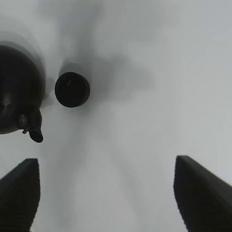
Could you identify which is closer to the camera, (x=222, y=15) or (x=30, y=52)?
(x=222, y=15)

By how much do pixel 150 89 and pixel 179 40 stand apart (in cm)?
7.7

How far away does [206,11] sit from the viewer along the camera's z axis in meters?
0.336

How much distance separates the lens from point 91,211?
0.392 meters

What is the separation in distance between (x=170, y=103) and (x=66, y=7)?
0.731ft

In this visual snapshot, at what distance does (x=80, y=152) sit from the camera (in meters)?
0.394

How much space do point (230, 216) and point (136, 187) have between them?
0.307 m

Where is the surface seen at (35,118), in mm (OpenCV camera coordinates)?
(-111, 3, 340)

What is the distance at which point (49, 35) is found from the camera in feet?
1.311

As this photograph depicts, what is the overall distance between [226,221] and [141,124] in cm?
28.9

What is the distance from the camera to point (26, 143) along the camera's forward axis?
16.55 inches

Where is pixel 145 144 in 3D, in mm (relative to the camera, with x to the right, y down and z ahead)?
(42, 41, 365)

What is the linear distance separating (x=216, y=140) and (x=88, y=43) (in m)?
0.228

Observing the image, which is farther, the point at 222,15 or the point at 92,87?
the point at 92,87

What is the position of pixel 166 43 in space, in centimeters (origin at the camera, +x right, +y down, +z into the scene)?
(7.0, -10.1, 35.2)

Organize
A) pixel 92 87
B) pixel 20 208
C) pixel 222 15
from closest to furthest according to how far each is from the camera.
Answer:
pixel 20 208 < pixel 222 15 < pixel 92 87

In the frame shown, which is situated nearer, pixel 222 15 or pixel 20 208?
pixel 20 208

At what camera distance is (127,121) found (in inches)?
14.61

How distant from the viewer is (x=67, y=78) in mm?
369

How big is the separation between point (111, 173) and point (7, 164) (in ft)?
0.629

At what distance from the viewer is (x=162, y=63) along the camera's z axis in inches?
13.95

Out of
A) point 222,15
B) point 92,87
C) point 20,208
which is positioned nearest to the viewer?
point 20,208

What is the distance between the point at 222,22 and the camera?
332 millimetres
